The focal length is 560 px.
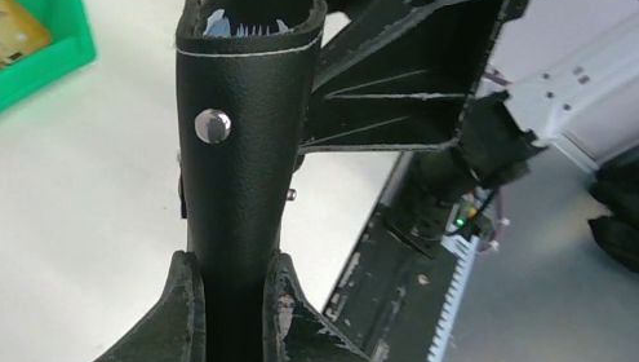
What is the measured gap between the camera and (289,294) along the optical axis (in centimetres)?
10.8

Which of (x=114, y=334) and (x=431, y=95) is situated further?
(x=114, y=334)

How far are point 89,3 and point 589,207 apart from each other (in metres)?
0.722

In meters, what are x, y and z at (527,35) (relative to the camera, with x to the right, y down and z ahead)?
(0.296, -0.210, 0.855)

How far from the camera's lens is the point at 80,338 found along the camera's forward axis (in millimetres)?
394

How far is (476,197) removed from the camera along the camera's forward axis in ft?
2.349

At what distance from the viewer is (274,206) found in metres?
0.114

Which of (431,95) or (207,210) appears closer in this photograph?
(207,210)

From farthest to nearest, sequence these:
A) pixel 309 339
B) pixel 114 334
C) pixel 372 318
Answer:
1. pixel 372 318
2. pixel 114 334
3. pixel 309 339

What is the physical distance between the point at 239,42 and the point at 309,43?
14mm

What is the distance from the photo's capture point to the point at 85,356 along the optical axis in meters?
0.391

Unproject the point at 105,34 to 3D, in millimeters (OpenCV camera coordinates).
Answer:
(-214, -147, 535)

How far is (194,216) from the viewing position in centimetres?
11.4

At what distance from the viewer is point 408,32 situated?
0.601ft

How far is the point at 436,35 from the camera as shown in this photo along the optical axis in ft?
0.622

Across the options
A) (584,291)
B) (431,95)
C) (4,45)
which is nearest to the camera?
(431,95)

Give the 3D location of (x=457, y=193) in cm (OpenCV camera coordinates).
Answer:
(15.1, 1.4, 64.9)

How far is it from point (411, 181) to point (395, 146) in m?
0.456

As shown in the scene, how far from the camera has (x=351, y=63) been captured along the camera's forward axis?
0.582ft

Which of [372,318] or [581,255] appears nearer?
[372,318]

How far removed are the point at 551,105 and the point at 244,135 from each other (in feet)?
1.630

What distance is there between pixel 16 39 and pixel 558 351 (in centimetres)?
65.6

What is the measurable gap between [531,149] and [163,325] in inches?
20.83
